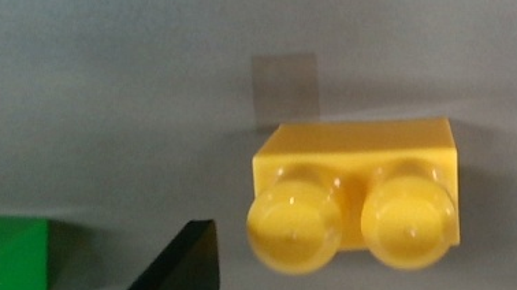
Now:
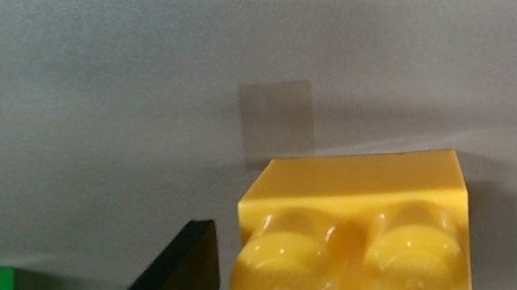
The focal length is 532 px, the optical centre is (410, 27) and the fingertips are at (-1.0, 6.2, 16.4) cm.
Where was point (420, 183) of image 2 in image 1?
[415, 144]
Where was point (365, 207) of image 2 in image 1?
[365, 163]
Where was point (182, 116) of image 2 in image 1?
[199, 84]
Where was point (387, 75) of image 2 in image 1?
[387, 49]
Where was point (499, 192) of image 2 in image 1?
[488, 157]
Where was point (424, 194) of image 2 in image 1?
[418, 153]
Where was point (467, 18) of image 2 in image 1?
out of view
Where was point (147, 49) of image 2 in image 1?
[167, 22]
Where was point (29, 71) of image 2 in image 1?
[62, 41]
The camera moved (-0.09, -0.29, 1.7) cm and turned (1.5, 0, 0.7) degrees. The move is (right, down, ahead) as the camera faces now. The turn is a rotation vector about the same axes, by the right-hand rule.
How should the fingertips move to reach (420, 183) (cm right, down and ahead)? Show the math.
Same point in image 1: (415, 144)
Lens distortion: small
Corrected for the turn = (415, 144) rotated by (-1.5, 0, -0.7) degrees = (417, 159)
Shift in y = 159 − 183 = -24 px
Pixels from centre = 159 − 27 = 132 px
Depth = (focal length × move down − pixels from centre × move ahead) ÷ shift = (532 × (-0.29) − 132 × 1.7) ÷ (-24) = (-154.28 − 224.4) ÷ (-24) = -378.68 ÷ (-24) = 15.8 cm
Right of the camera = (x − centre x) × depth ÷ focal length = (420 − 410) × 15.8 ÷ 532 = 0.3 cm
Down from the camera = (y − centre y) × depth ÷ focal length = (183 − 27) × 15.8 ÷ 532 = 4.6 cm
From the fingertips = (right, down, depth) − fingertips = (0.3, 4.6, 15.8) − (-1.0, 6.2, 16.4) = (1.3, -1.6, -0.6) cm
Is that point where the fingertips would close? maybe
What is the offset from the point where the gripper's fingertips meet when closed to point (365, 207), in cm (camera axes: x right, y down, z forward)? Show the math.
Same point in image 1: (365, 163)
Lens distortion: small
Corrected for the turn = (365, 163) rotated by (-1.5, 0, -0.7) degrees = (366, 178)
Shift in y = 178 − 207 = -29 px
Pixels from centre = 178 − 27 = 151 px
Depth = (focal length × move down − pixels from centre × move ahead) ÷ shift = (532 × (-0.29) − 151 × 1.7) ÷ (-29) = (-154.28 − 256.7) ÷ (-29) = -410.98 ÷ (-29) = 14.2 cm
Right of the camera = (x − centre x) × depth ÷ focal length = (365 − 410) × 14.2 ÷ 532 = -1.2 cm
Down from the camera = (y − centre y) × depth ÷ focal length = (207 − 27) × 14.2 ÷ 532 = 4.8 cm
From the fingertips = (right, down, depth) − fingertips = (-1.2, 4.8, 14.2) − (-1.0, 6.2, 16.4) = (-0.2, -1.4, -2.2) cm
Is that point where the fingertips would close? maybe
